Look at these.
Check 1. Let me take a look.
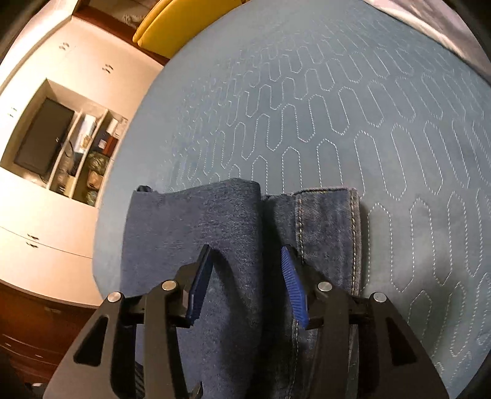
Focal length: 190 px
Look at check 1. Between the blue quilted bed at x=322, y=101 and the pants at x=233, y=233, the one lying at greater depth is the blue quilted bed.
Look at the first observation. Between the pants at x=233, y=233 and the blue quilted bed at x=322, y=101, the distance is seventeen centimetres.
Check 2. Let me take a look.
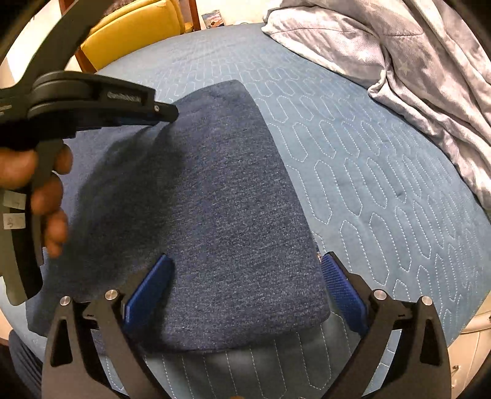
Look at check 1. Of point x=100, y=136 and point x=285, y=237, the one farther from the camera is point x=100, y=136.
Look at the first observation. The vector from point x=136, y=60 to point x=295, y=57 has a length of two hundred thirty-one centimetres.
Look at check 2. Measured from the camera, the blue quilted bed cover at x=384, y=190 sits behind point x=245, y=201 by four centimetres.
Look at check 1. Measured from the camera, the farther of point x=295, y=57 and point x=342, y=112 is point x=295, y=57.
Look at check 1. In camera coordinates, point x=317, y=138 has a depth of seventeen centimetres.
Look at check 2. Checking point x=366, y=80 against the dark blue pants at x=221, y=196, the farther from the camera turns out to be point x=366, y=80.
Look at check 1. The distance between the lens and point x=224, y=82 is thirty-two centimetres.
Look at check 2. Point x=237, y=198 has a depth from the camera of eleven centimetres.
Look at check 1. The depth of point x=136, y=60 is one hundred forty-one centimetres.
